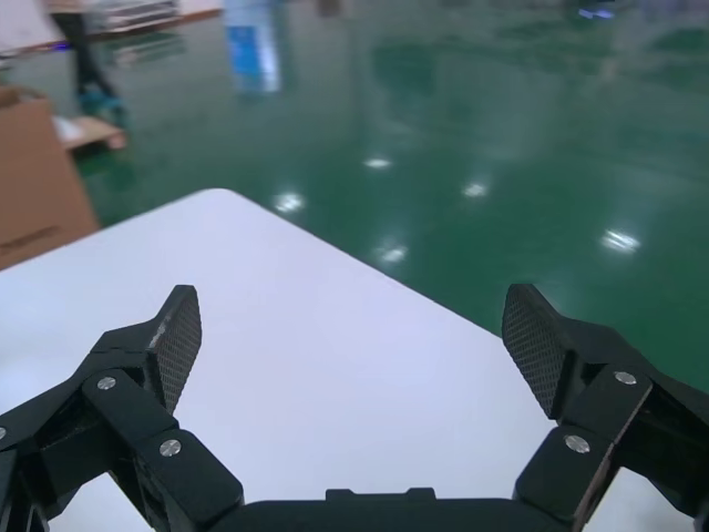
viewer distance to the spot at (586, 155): 99.8 inches
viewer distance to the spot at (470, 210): 88.7 inches
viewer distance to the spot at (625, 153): 98.7 inches
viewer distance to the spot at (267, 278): 28.0 inches
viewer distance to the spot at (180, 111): 144.7 inches
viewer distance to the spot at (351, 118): 127.2 inches
